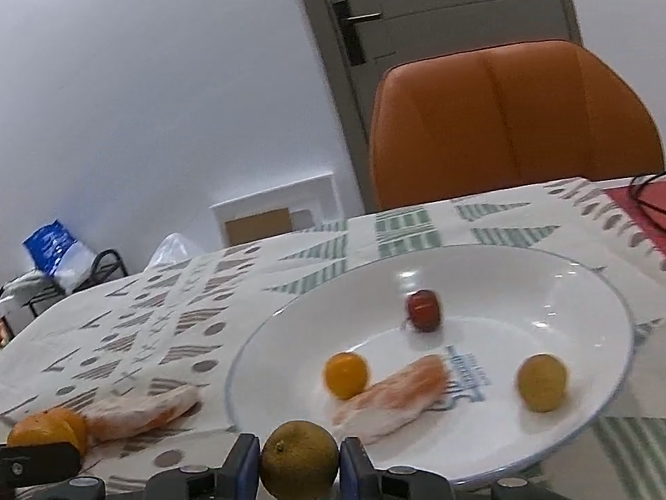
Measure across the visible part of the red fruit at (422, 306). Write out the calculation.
Physical span ≈ 2.6 cm
Opposite edges: (419, 289), (428, 332)
Apparent span = √((428 - 419)² + (332 - 289)²) = 44 px
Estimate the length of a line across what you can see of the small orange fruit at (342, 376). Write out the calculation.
Physical span ≈ 2.5 cm
Opposite edges: (325, 385), (367, 364)
Apparent span = √((367 - 325)² + (385 - 364)²) = 47 px
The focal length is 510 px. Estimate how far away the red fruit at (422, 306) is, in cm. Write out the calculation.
Distance = focal length · physical span / apparent span = 510 · 2.6 / 44 = 30.1 cm
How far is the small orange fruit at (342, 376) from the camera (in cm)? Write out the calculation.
Distance = focal length · physical span / apparent span = 510 · 2.5 / 47 = 27.1 cm
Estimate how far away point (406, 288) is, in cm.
32.7
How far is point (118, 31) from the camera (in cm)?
155.1
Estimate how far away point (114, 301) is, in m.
0.572
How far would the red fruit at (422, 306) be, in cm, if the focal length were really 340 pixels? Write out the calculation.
Distance = focal length · physical span / apparent span = 340 · 2.6 / 44 = 20.1 cm
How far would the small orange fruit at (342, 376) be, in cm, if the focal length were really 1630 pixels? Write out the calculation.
Distance = focal length · physical span / apparent span = 1630 · 2.5 / 47 = 86.7 cm
